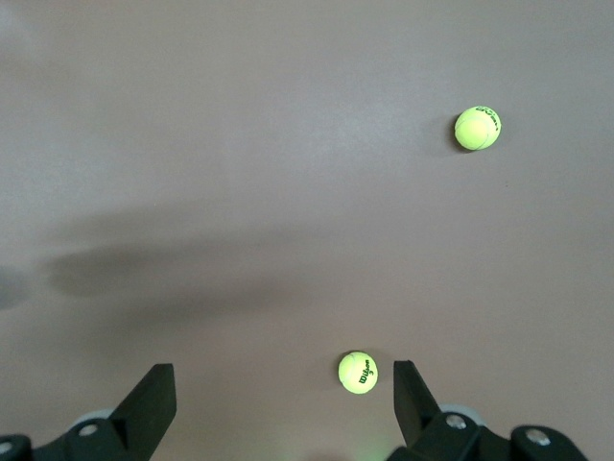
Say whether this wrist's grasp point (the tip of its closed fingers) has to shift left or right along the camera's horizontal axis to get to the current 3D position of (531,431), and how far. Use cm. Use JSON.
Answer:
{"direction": "right", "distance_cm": 7.1}

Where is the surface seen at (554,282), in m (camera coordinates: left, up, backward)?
(-0.439, -0.091, -0.660)

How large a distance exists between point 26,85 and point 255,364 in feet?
2.011

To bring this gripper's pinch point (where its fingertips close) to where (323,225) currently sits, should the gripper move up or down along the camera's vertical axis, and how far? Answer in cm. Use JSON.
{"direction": "up", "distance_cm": 7.2}

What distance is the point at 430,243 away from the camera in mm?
649

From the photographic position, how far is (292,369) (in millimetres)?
687

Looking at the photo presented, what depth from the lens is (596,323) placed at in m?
0.673

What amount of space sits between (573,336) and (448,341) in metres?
0.231

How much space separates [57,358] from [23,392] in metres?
0.097

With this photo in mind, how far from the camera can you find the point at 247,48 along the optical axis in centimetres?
59.7

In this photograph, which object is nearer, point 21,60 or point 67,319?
point 21,60

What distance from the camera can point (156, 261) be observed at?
2.144ft

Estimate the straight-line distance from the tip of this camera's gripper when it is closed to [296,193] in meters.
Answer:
0.488

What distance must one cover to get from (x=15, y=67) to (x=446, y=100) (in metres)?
0.707

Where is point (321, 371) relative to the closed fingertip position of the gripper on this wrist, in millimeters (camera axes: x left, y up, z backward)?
(-34, -198, -524)

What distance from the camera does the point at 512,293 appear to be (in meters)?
0.664

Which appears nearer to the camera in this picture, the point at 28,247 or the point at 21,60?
the point at 21,60

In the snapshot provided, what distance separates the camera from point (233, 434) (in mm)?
708

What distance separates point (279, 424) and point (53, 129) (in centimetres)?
66.3

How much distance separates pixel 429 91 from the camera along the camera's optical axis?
0.608 m

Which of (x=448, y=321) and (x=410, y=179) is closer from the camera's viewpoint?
(x=410, y=179)

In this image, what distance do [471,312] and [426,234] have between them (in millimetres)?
169

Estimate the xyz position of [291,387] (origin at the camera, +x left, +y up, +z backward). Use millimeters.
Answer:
(34, -291, -693)

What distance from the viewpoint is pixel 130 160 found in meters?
0.625

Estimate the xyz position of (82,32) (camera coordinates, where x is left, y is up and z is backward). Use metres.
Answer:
(0.364, 0.322, -0.592)
